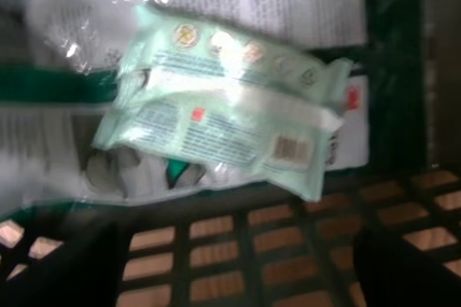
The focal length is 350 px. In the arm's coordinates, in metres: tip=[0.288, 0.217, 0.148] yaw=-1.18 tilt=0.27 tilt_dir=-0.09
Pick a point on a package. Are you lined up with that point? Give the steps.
Package: pixel (9, 44)
Going straight down, the gripper lands at: (210, 135)
Error right in the picture ≈ -0.104 m
Error up in the picture ≈ 0.048 m
Picture right, in the arm's axes = (cos(yaw), sin(yaw)) = (cos(-1.18), sin(-1.18)) = (0.381, -0.925)
Picture up, in the arm's axes = (-sin(yaw), cos(yaw)) = (0.925, 0.381)
Move = error right × picture right + error up × picture up = -0.104 × (0.381, -0.925) + 0.048 × (0.925, 0.381) = (0.005, 0.114) m
New position = tip + move = (0.288, 0.217) + (0.005, 0.114) = (0.293, 0.331) m
Distance to move = √(0.005² + 0.114²) = 0.114 m
Lined up (within 0.02 m)? 0.114 ≥ 0.02, so no
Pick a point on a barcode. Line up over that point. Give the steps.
Barcode: pixel (291, 150)
Going straight down, the gripper lands at: (210, 135)
Error right in the picture ≈ 0.046 m
Error up in the picture ≈ -0.009 m
Picture right, in the arm's axes = (cos(yaw), sin(yaw)) = (cos(-1.18), sin(-1.18)) = (0.381, -0.925)
Picture up, in the arm's axes = (-sin(yaw), cos(yaw)) = (0.925, 0.381)
Move = error right × picture right + error up × picture up = 0.046 × (0.381, -0.925) + (-0.009) × (0.925, 0.381) = (0.009, -0.046) m
New position = tip + move = (0.288, 0.217) + (0.009, -0.046) = (0.297, 0.171) m
Distance to move = √(0.009² + (-0.046)²) = 0.047 m
Lined up before moving (within 0.02 m)? 0.047 ≥ 0.02, so no
